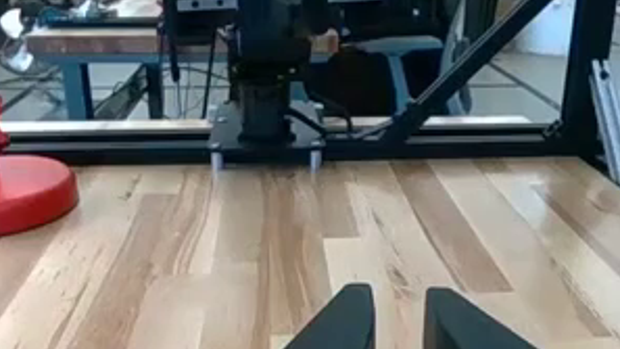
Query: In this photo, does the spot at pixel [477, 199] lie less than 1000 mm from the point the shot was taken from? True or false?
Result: true
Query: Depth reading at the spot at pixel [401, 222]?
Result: ~594 mm
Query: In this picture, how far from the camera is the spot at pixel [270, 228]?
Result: ~584 mm
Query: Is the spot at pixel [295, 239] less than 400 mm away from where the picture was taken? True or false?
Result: false
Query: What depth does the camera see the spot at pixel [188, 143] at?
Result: ~759 mm
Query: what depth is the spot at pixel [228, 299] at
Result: ~472 mm
